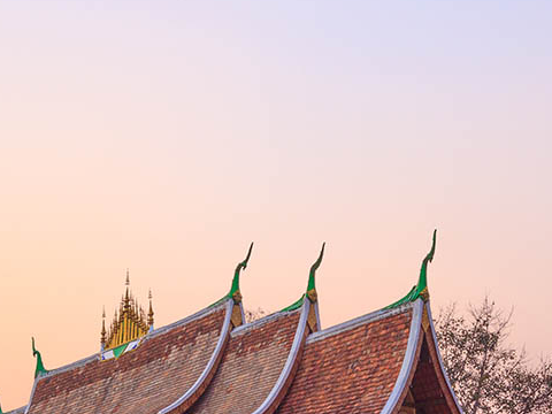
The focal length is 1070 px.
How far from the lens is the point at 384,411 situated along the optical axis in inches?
768

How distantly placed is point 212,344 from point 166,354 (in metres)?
1.89

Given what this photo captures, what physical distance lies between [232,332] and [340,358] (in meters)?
3.57

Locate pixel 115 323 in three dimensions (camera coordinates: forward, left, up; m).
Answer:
(42.23, 6.42, -4.68)

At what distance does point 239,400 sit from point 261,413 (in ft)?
3.70

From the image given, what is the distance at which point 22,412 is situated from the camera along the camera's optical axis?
102 ft

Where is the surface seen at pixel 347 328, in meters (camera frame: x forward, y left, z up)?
(22.47, -1.49, -2.56)

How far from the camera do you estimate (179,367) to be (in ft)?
81.4

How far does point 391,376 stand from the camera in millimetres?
20445

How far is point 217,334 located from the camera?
2452 cm

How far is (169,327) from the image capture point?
26.6 metres

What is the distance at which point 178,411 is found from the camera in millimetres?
22979

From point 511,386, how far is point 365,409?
15.1 meters

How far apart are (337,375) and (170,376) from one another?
16.3 ft

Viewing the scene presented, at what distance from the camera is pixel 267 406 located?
21.4 metres

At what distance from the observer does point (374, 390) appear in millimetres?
20378

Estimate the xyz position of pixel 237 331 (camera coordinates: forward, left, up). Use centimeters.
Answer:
(2461, 90, -290)
